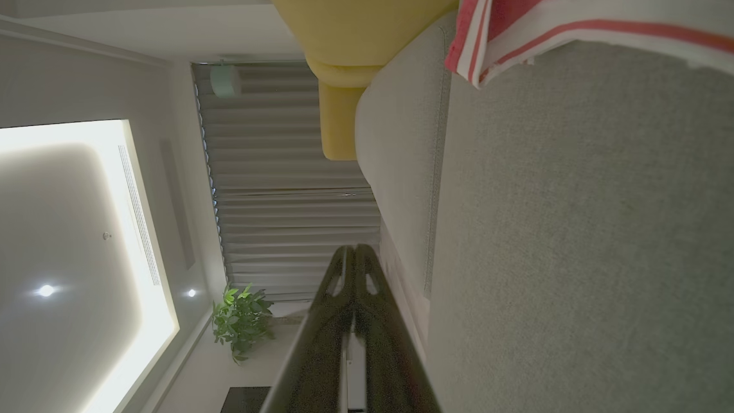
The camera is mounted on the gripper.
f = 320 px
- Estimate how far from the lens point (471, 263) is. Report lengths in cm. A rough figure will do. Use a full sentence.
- Point (471, 263) is at a depth of 29 cm.
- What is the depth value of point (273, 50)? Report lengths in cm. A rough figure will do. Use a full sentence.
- The z-distance from the camera to point (273, 50) is 285 cm.
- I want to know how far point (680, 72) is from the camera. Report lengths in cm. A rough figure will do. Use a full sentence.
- From the lens, point (680, 72) is about 12 cm away.
